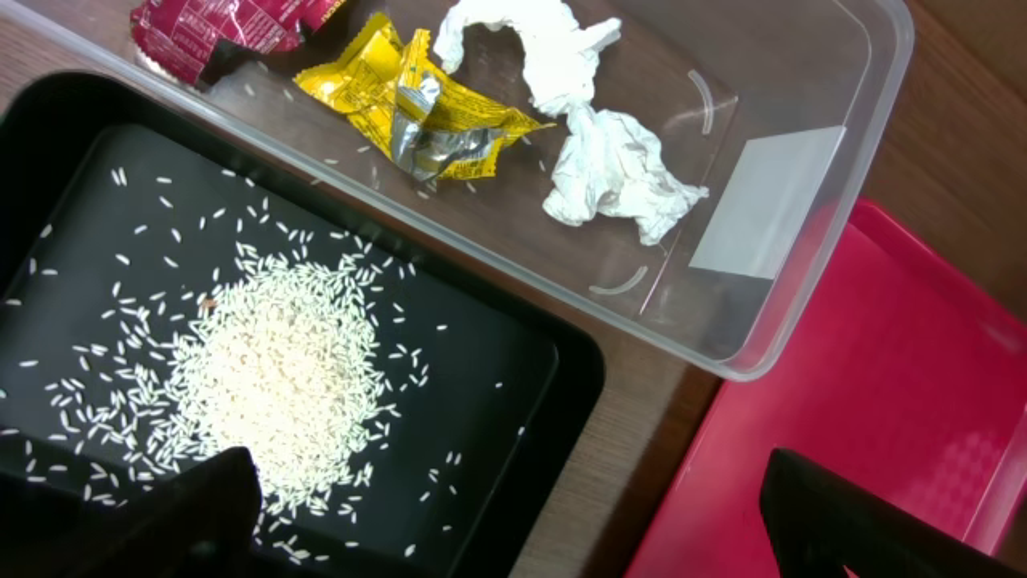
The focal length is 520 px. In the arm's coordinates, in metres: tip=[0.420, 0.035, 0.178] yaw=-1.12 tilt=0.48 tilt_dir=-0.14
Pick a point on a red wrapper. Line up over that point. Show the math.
Red wrapper: pixel (180, 26)
Where the gripper would land: (414, 334)
Error right in the picture ≈ -0.098 m
Error up in the picture ≈ 0.135 m
Picture right, in the arm's axes = (cos(yaw), sin(yaw)) = (cos(-1.12), sin(-1.12)) = (0.436, -0.900)
Picture up, in the arm's axes = (-sin(yaw), cos(yaw)) = (0.900, 0.436)
Move = error right × picture right + error up × picture up = -0.098 × (0.436, -0.900) + 0.135 × (0.900, 0.436) = (0.079, 0.147) m
Goal = tip + move = (0.420, 0.035) + (0.079, 0.147) = (0.499, 0.182) m
Distance to move = √(0.079² + 0.147²) = 0.167 m
Lined up before moving (within 0.02 m)? 0.167 ≥ 0.02, so no
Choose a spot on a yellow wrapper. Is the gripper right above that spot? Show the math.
Yellow wrapper: pixel (440, 127)
Where the gripper would land: (414, 334)
Error right in the picture ≈ 0.009 m
Error up in the picture ≈ 0.100 m
Picture right, in the arm's axes = (cos(yaw), sin(yaw)) = (cos(-1.12), sin(-1.12)) = (0.436, -0.900)
Picture up, in the arm's axes = (-sin(yaw), cos(yaw)) = (0.900, 0.436)
Move = error right × picture right + error up × picture up = 0.009 × (0.436, -0.900) + 0.100 × (0.900, 0.436) = (0.094, 0.036) m
Goal = tip + move = (0.420, 0.035) + (0.094, 0.036) = (0.514, 0.071) m
Distance to move = √(0.094² + 0.036²) = 0.101 m
Lined up (within 0.02 m)? 0.101 ≥ 0.02, so no
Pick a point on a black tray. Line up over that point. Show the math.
Black tray: pixel (84, 127)
Where the gripper would land: (414, 334)
Error right in the picture ≈ -0.140 m
Error up in the picture ≈ 0.094 m
Picture right, in the arm's axes = (cos(yaw), sin(yaw)) = (cos(-1.12), sin(-1.12)) = (0.436, -0.900)
Picture up, in the arm's axes = (-sin(yaw), cos(yaw)) = (0.900, 0.436)
Move = error right × picture right + error up × picture up = -0.140 × (0.436, -0.900) + 0.094 × (0.900, 0.436) = (0.024, 0.167) m
Goal = tip + move = (0.420, 0.035) + (0.024, 0.167) = (0.444, 0.202) m
Distance to move = √(0.024² + 0.167²) = 0.169 m
Lined up before moving (within 0.02 m)? 0.169 ≥ 0.02, so no
